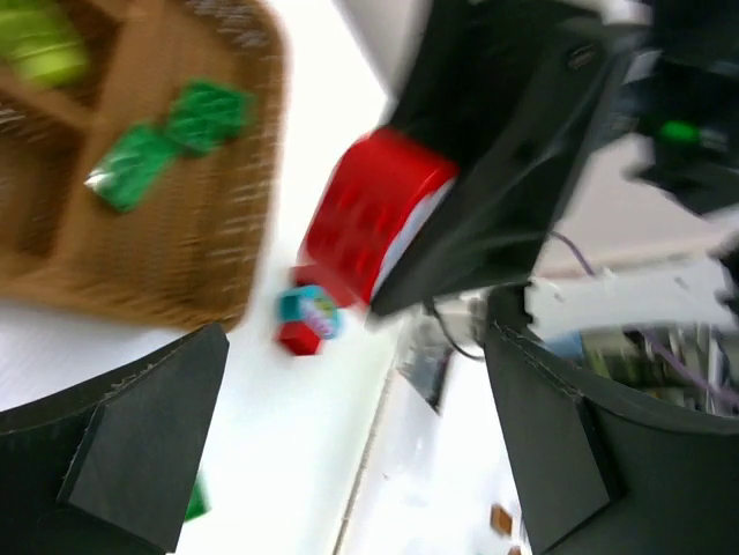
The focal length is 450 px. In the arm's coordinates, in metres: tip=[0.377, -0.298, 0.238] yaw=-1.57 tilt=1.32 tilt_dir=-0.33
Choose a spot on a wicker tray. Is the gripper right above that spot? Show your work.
Wicker tray: pixel (173, 263)
Spot straight below the gripper: (75, 373)
Offset right in the picture ≈ 0.050 m
Offset up in the picture ≈ 0.083 m
Picture right, in the arm's axes = (cos(yaw), sin(yaw)) = (cos(-1.57), sin(-1.57)) = (0.001, -1.000)
Picture up, in the arm's axes = (-sin(yaw), cos(yaw)) = (1.000, 0.001)
Move = offset right × picture right + offset up × picture up = 0.050 × (0.001, -1.000) + 0.083 × (1.000, 0.001) = (0.083, -0.050) m
New position = tip + move = (0.377, -0.298) + (0.083, -0.050) = (0.460, -0.348) m
Distance to move = √(0.083² + (-0.050)²) = 0.097 m
Lined up (within 0.02 m)? 0.097 ≥ 0.02, so no
